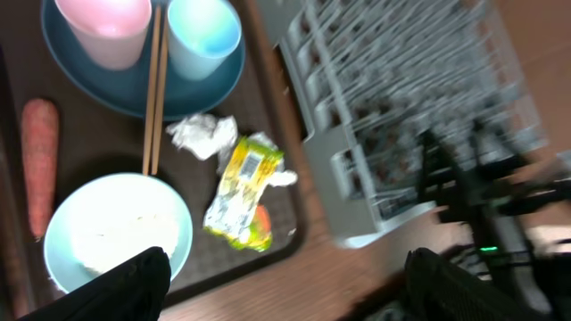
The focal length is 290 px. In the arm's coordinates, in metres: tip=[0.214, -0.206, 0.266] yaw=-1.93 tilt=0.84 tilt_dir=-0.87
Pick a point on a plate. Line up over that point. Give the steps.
Plate: at (116, 87)
Where the gripper would land: (174, 243)
Offset right in the image ~ -0.078 m
Offset up in the image ~ 0.170 m
Image right, in the arm's axes = (cos(yaw), sin(yaw)) = (cos(-1.93), sin(-1.93)) = (-0.352, -0.936)
Image up, in the arm's axes = (-sin(yaw), cos(yaw)) = (0.936, -0.352)
Move = offset right * image right + offset up * image up = -0.078 * (-0.352, -0.936) + 0.170 * (0.936, -0.352) = (0.187, 0.013) m
Target = tip + move = (0.214, -0.206) + (0.187, 0.013) = (0.401, -0.193) m
Length of the move = sqrt(0.187**2 + 0.013**2) = 0.187 m
Already lined up (within 0.02 m)? 0.187 >= 0.02, so no
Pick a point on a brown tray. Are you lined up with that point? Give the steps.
Brown tray: at (102, 134)
Where the gripper would land: (174, 243)
Offset right in the image ~ -0.084 m
Offset up in the image ~ 0.116 m
Image right, in the arm's axes = (cos(yaw), sin(yaw)) = (cos(-1.93), sin(-1.93)) = (-0.352, -0.936)
Image up, in the arm's axes = (-sin(yaw), cos(yaw)) = (0.936, -0.352)
Move = offset right * image right + offset up * image up = -0.084 * (-0.352, -0.936) + 0.116 * (0.936, -0.352) = (0.138, 0.038) m
Target = tip + move = (0.214, -0.206) + (0.138, 0.038) = (0.352, -0.168) m
Length of the move = sqrt(0.138**2 + 0.038**2) = 0.143 m
Lined up (within 0.02 m)? 0.143 >= 0.02, so no
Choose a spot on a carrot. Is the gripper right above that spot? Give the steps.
Carrot: at (40, 119)
Where the gripper would land: (174, 243)
Offset right in the image ~ -0.132 m
Offset up in the image ~ 0.113 m
Image right, in the arm's axes = (cos(yaw), sin(yaw)) = (cos(-1.93), sin(-1.93)) = (-0.352, -0.936)
Image up, in the arm's axes = (-sin(yaw), cos(yaw)) = (0.936, -0.352)
Move = offset right * image right + offset up * image up = -0.132 * (-0.352, -0.936) + 0.113 * (0.936, -0.352) = (0.152, 0.084) m
Target = tip + move = (0.214, -0.206) + (0.152, 0.084) = (0.366, -0.122) m
Length of the move = sqrt(0.152**2 + 0.084**2) = 0.174 m
Lined up (within 0.02 m)? 0.174 >= 0.02, so no
